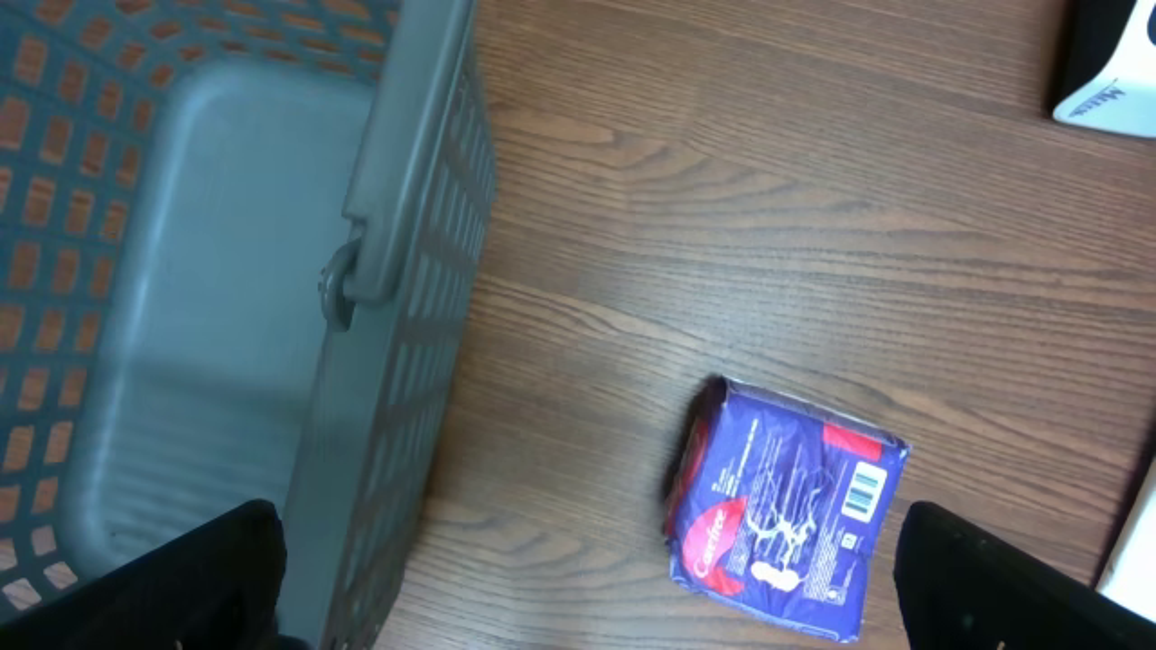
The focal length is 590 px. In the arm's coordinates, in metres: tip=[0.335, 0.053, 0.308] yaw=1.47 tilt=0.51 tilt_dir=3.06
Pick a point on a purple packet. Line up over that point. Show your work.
Purple packet: pixel (788, 475)
Going straight down, the gripper lands at: (584, 398)
Error right in the image ≈ 0.122 m
Error up in the image ≈ -0.040 m
Image right, in the arm's axes = (cos(yaw), sin(yaw)) = (cos(1.47), sin(1.47)) = (0.101, 0.995)
Image up, in the arm's axes = (-sin(yaw), cos(yaw)) = (-0.995, 0.101)
Move = error right · image right + error up · image up = 0.122 · (0.101, 0.995) + (-0.040) · (-0.995, 0.101) = (0.052, 0.117) m
Goal = tip + move = (0.335, 0.053) + (0.052, 0.117) = (0.387, 0.170) m
Distance to move = √(0.052² + 0.117²) = 0.128 m
Lined up before the move (within 0.02 m)? 0.128 ≥ 0.02, so no
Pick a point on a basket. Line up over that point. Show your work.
Basket: pixel (210, 390)
Going straight down, the gripper lands at: (584, 398)
Error right in the image ≈ -0.265 m
Error up in the image ≈ 0.003 m
Image right, in the arm's axes = (cos(yaw), sin(yaw)) = (cos(1.47), sin(1.47)) = (0.101, 0.995)
Image up, in the arm's axes = (-sin(yaw), cos(yaw)) = (-0.995, 0.101)
Move = error right · image right + error up · image up = -0.265 · (0.101, 0.995) + 0.003 · (-0.995, 0.101) = (-0.030, -0.263) m
Goal = tip + move = (0.335, 0.053) + (-0.030, -0.263) = (0.305, -0.210) m
Distance to move = √((-0.030)² + (-0.263)²) = 0.265 m
Lined up before the move (within 0.02 m)? 0.265 ≥ 0.02, so no
